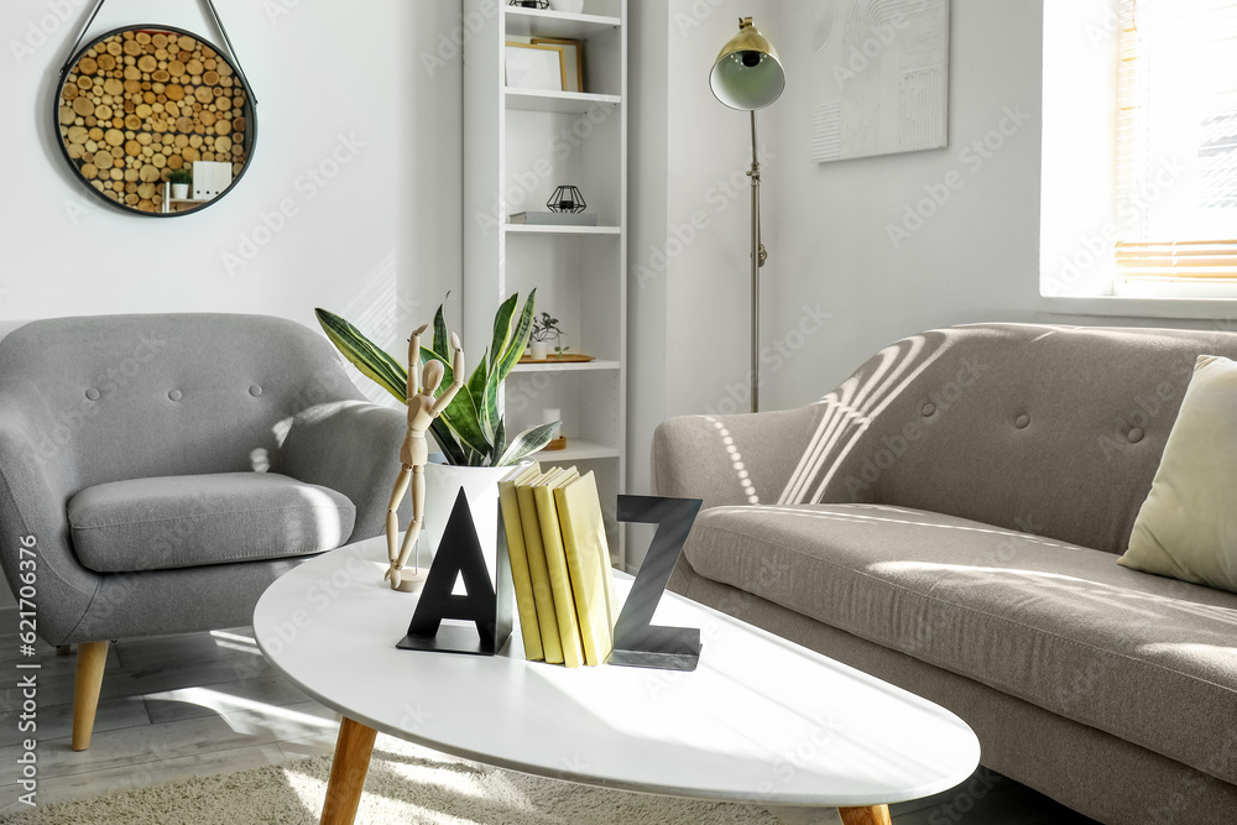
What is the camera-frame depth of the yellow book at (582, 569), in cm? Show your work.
Opposite edges: (572, 479), (606, 661)
True size across the view ≈ 23.9 cm
Size in pixels = √((606 − 572)² + (661 − 479)²) = 185 px
Focal length ≈ 1100 px
Depth = focal length × true size ÷ size in pixels = 1100 × 23.9 ÷ 185 = 142.1 cm
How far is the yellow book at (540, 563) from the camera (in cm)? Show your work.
Opposite edges: (538, 464), (544, 660)
True size across the view ≈ 25.3 cm
Size in pixels = √((544 − 538)² + (660 − 464)²) = 196 px
Depth = focal length × true size ÷ size in pixels = 1100 × 25.3 ÷ 196 = 142.0 cm
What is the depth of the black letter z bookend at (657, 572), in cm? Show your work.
Opposite edges: (663, 496), (653, 669)
True size across the view ≈ 23.1 cm
Size in pixels = √((663 − 653)² + (669 − 496)²) = 173 px
Depth = focal length × true size ÷ size in pixels = 1100 × 23.1 ÷ 173 = 146.9 cm
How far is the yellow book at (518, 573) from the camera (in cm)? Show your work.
Opposite edges: (521, 466), (526, 657)
True size across the view ≈ 25.0 cm
Size in pixels = √((526 − 521)² + (657 − 466)²) = 191 px
Depth = focal length × true size ÷ size in pixels = 1100 × 25.0 ÷ 191 = 144.0 cm
